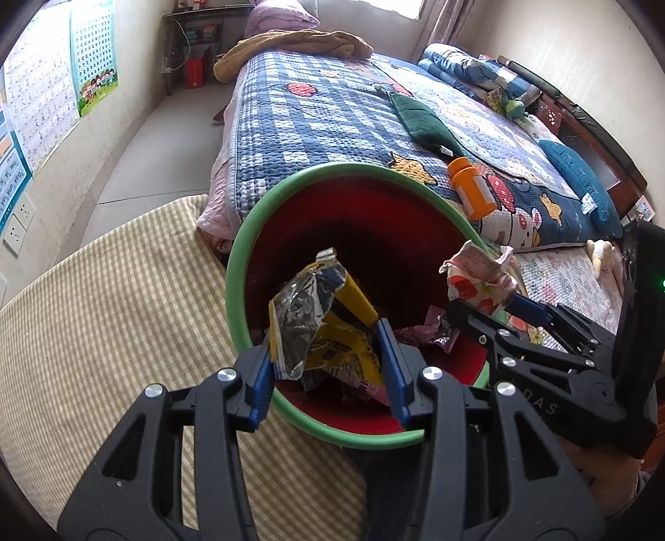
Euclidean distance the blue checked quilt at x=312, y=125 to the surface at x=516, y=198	21.8 inches
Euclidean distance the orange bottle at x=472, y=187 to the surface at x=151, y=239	20.2 inches
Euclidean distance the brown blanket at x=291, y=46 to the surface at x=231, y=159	39.4 inches
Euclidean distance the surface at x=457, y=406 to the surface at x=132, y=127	70.2 inches
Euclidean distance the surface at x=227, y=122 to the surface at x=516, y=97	81.9 inches
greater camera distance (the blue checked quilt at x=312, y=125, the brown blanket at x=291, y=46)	the brown blanket
